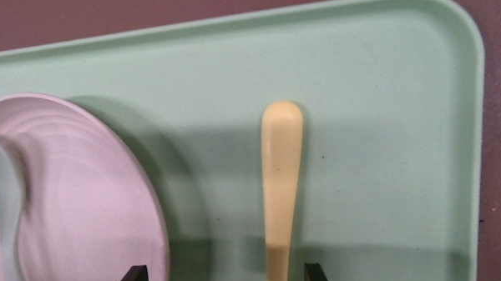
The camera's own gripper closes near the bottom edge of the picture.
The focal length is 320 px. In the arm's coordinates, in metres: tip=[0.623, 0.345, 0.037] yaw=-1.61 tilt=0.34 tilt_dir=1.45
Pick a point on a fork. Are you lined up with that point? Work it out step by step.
Fork: pixel (280, 200)
Going straight down, the gripper lands at: (248, 253)
Error right in the picture ≈ 0.023 m
Error up in the picture ≈ 0.036 m
Picture right, in the arm's axes = (cos(yaw), sin(yaw)) = (cos(-1.61), sin(-1.61)) = (-0.039, -0.999)
Picture up, in the arm's axes = (-sin(yaw), cos(yaw)) = (0.999, -0.039)
Move = error right · picture right + error up · picture up = 0.023 · (-0.039, -0.999) + 0.036 · (0.999, -0.039) = (0.035, -0.024) m
Target = tip + move = (0.623, 0.345) + (0.035, -0.024) = (0.658, 0.321) m
Length of the move = √(0.035² + (-0.024)²) = 0.042 m
Lined up (within 0.02 m)? 0.042 ≥ 0.02, so no
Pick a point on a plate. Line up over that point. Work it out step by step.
Plate: pixel (88, 208)
Going straight down, the gripper lands at: (248, 253)
Error right in the picture ≈ -0.118 m
Error up in the picture ≈ 0.020 m
Picture right, in the arm's axes = (cos(yaw), sin(yaw)) = (cos(-1.61), sin(-1.61)) = (-0.039, -0.999)
Picture up, in the arm's axes = (-sin(yaw), cos(yaw)) = (0.999, -0.039)
Move = error right · picture right + error up · picture up = -0.118 · (-0.039, -0.999) + 0.020 · (0.999, -0.039) = (0.025, 0.117) m
Target = tip + move = (0.623, 0.345) + (0.025, 0.117) = (0.648, 0.462) m
Length of the move = √(0.025² + 0.117²) = 0.120 m
Lined up before moving (within 0.02 m)? 0.120 ≥ 0.02, so no
